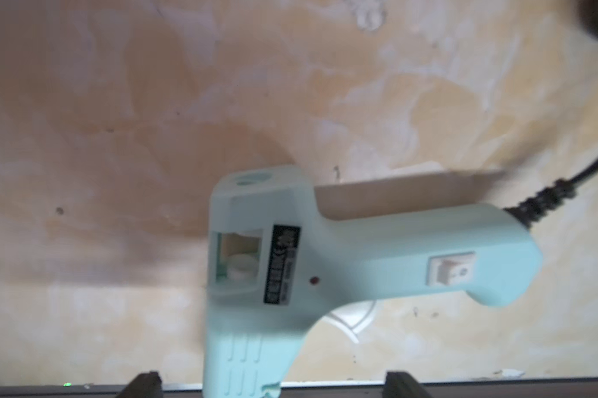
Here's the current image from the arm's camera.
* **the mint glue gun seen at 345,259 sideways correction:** 24 mm right.
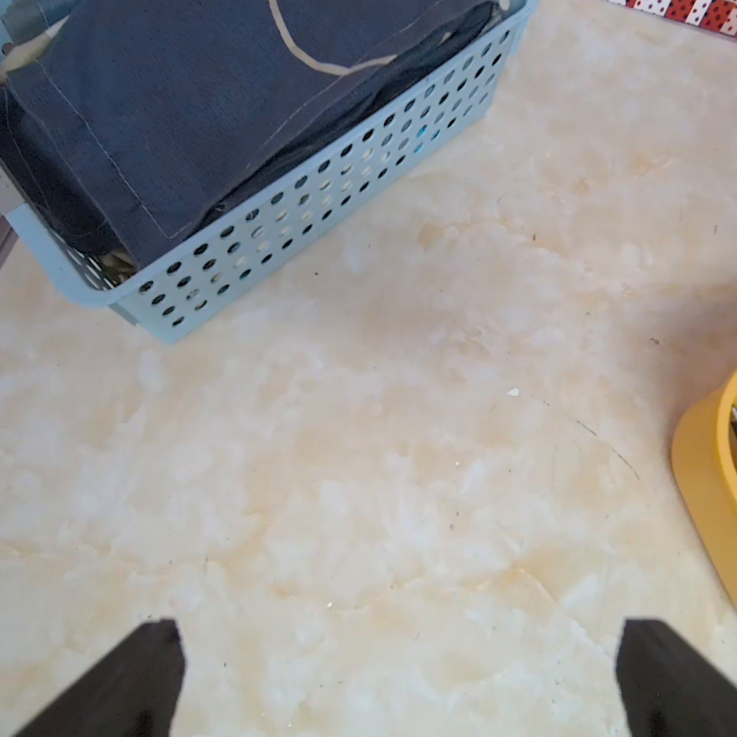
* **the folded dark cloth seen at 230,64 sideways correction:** 89 mm left.
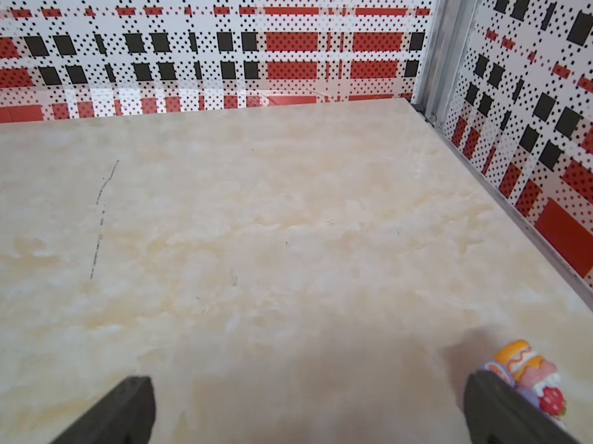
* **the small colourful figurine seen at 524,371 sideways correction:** 107 mm right.
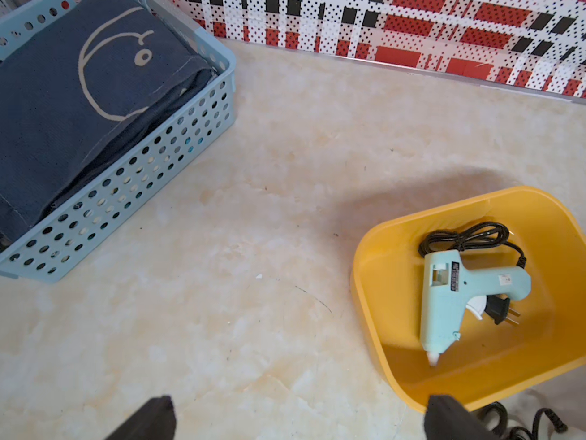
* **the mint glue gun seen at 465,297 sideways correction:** 169 mm right.
